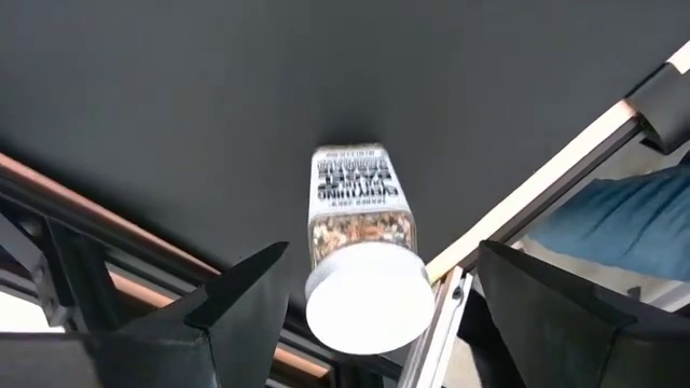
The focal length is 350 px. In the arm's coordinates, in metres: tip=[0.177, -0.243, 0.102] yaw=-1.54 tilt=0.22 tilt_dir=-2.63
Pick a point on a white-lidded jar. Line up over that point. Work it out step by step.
White-lidded jar: at (370, 295)
Going straight down, the gripper lands at: (369, 220)
Error right in the image ≈ -0.003 m
Error up in the image ≈ -0.017 m
Image right, in the arm's axes = (cos(yaw), sin(yaw)) = (cos(-1.54), sin(-1.54)) = (0.031, -1.000)
Image up, in the arm's axes = (-sin(yaw), cos(yaw)) = (1.000, 0.031)
Move = error right × image right + error up × image up = -0.003 × (0.031, -1.000) + (-0.017) × (1.000, 0.031) = (-0.017, 0.002) m
Target = tip + move = (0.177, -0.243) + (-0.017, 0.002) = (0.160, -0.241) m
Length of the move = √((-0.017)² + 0.002²) = 0.017 m
Lined up already (within 0.02 m)? 0.017 < 0.02, so yes
